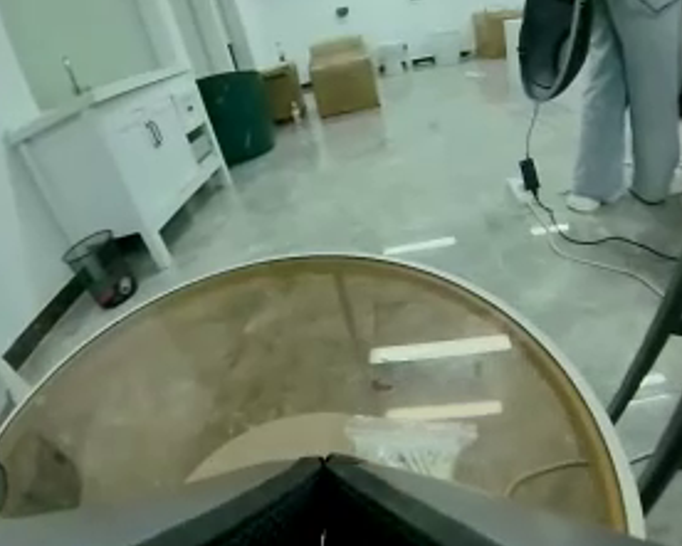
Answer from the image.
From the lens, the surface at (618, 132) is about 108 centimetres away.
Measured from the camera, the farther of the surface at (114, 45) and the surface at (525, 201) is the surface at (114, 45).
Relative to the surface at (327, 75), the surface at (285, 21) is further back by 178 centimetres.
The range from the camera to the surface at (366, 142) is 243 centimetres.
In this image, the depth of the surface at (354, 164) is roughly 212 centimetres.
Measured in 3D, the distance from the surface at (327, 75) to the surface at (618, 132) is 267 centimetres.
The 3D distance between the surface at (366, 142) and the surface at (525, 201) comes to 134 centimetres.
